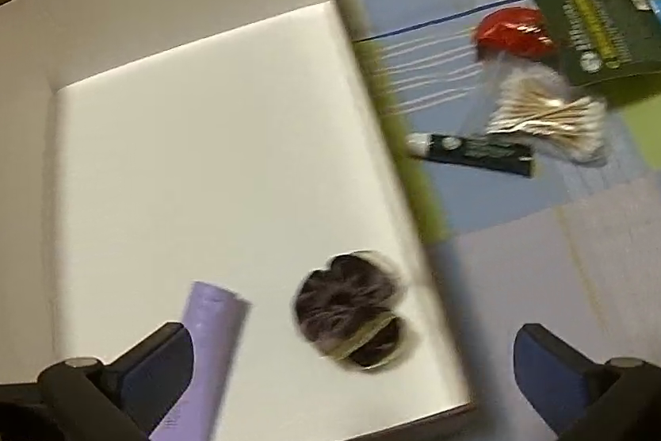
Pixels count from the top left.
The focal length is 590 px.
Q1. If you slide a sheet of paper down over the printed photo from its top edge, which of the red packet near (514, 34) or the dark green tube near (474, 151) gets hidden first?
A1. The red packet.

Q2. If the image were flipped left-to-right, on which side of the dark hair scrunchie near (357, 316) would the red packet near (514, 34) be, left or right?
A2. Left.

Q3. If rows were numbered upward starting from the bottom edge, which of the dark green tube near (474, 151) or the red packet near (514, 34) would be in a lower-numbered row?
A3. The dark green tube.

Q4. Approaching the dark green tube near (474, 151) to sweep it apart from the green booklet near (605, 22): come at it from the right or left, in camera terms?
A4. Right.

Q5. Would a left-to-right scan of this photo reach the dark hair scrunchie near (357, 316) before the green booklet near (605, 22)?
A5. Yes.

